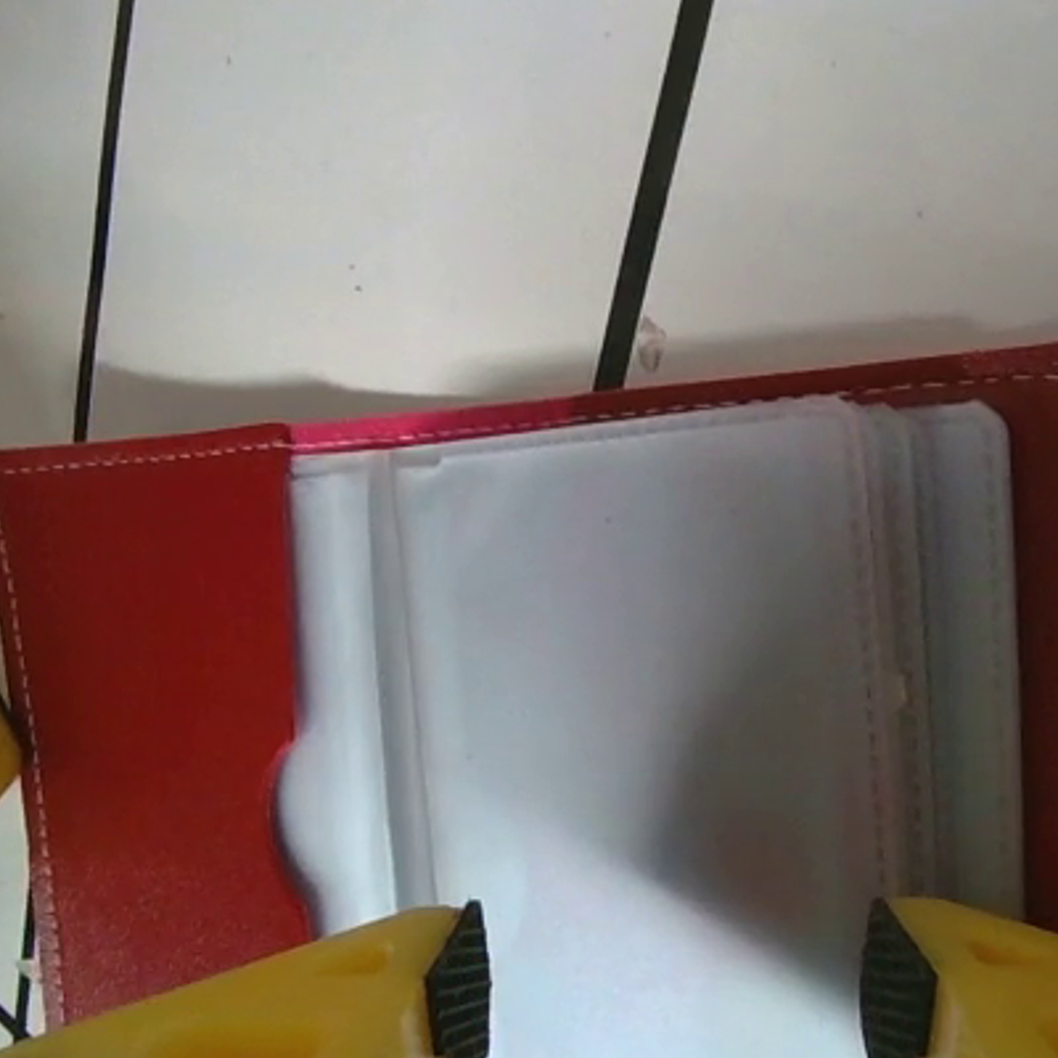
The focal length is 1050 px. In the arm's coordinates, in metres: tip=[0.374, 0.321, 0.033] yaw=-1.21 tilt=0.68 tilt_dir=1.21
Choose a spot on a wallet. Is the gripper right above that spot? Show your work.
Wallet: at (670, 673)
Going straight down, the gripper lands at: (727, 923)
Gap right in the image ≈ -0.005 m
Gap up in the image ≈ 0.024 m
Image right, in the arm's axes = (cos(yaw), sin(yaw)) = (cos(-1.21), sin(-1.21)) = (0.353, -0.936)
Image up, in the arm's axes = (-sin(yaw), cos(yaw)) = (0.936, 0.353)
Move = gap right * image right + gap up * image up = -0.005 * (0.353, -0.936) + 0.024 * (0.936, 0.353) = (0.021, 0.013) m
Target = tip + move = (0.374, 0.321) + (0.021, 0.013) = (0.395, 0.334) m
Distance to move = sqrt(0.021^2 + 0.013^2) = 0.025 m
Lined up (within 0.02 m)? 0.025 >= 0.02, so no
